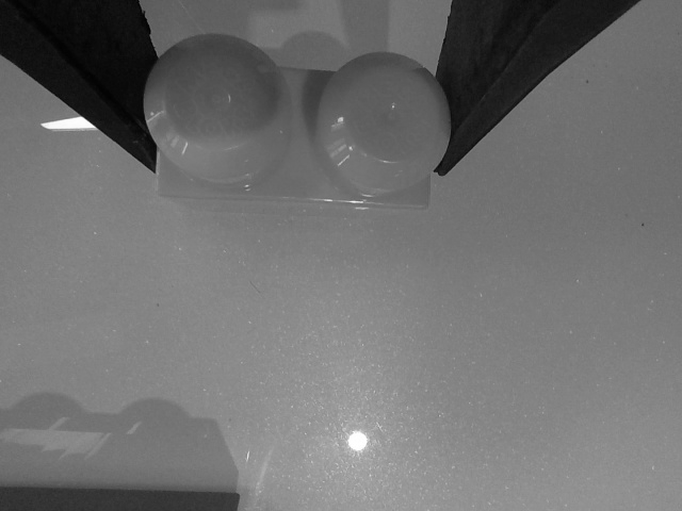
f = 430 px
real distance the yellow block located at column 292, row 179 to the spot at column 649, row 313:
6 inches
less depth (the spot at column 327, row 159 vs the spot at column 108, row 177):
the spot at column 327, row 159
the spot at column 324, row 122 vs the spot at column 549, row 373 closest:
the spot at column 324, row 122
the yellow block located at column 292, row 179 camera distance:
3 inches
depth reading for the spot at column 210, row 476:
5 inches
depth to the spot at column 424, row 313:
6 inches
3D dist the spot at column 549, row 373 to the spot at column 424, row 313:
2 inches
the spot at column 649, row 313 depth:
6 inches
